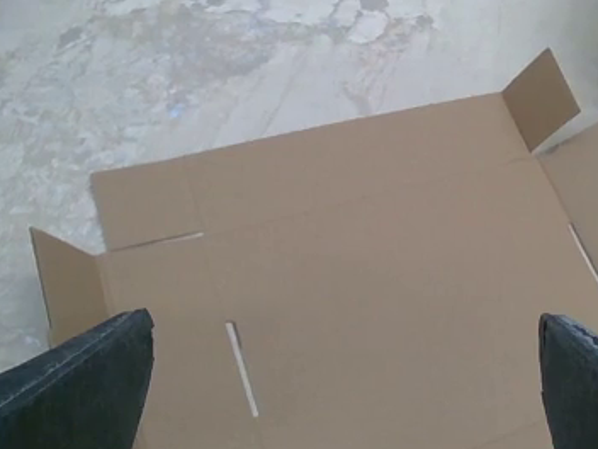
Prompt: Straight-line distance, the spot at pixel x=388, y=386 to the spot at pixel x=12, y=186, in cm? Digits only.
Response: 26.5

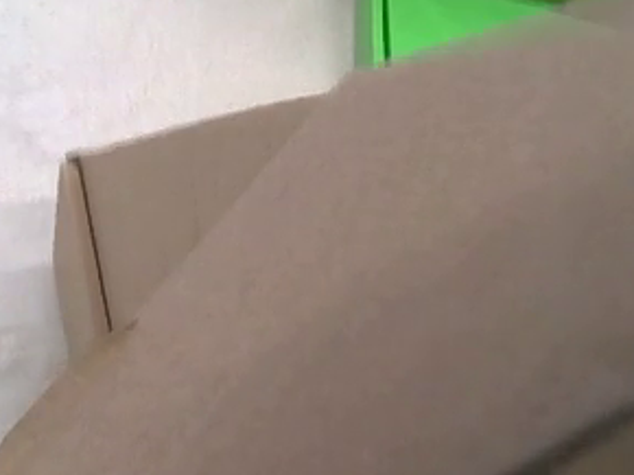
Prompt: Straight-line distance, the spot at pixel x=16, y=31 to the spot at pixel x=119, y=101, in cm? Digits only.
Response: 4.9

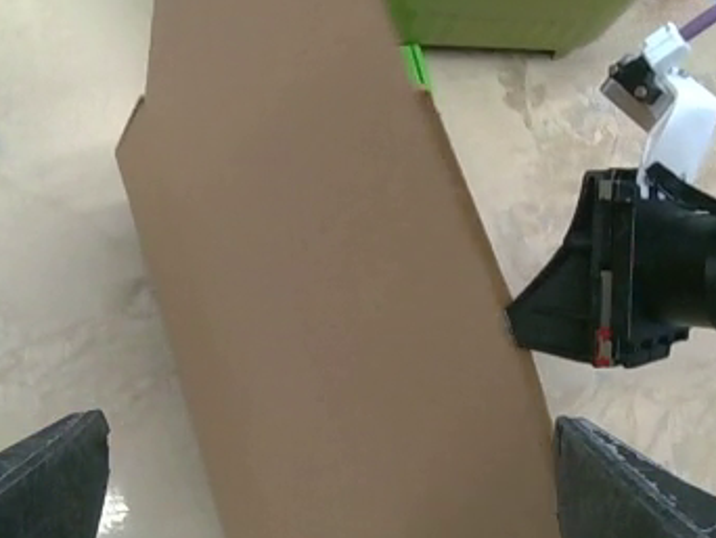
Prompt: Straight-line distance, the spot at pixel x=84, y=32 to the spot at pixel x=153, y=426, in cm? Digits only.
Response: 26.9

